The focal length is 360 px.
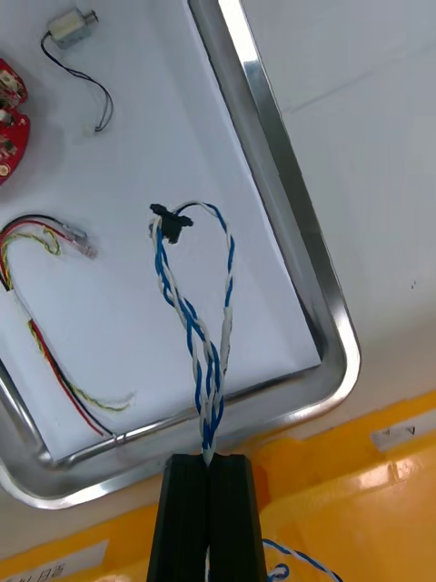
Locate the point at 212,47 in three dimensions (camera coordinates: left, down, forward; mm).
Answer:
(-1, -145, 213)

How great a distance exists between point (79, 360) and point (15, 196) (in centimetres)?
11.8

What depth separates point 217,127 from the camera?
0.223m

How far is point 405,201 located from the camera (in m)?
0.237

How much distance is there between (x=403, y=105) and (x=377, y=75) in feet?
0.084

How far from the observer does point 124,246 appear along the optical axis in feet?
0.782

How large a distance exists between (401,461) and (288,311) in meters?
0.109

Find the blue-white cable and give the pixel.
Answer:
(209, 414)

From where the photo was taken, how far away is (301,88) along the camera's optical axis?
22.2 centimetres

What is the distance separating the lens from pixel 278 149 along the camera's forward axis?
0.653 ft

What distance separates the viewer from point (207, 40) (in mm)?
212

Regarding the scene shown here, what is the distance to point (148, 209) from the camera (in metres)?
0.234

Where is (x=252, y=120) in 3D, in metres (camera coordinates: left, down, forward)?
(-0.025, -0.098, 0.205)

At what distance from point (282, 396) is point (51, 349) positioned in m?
0.165

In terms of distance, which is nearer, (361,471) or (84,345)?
(361,471)

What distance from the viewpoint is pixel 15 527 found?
0.932ft

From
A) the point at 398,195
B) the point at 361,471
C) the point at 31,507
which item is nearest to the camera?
the point at 361,471

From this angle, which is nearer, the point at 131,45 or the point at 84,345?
the point at 131,45
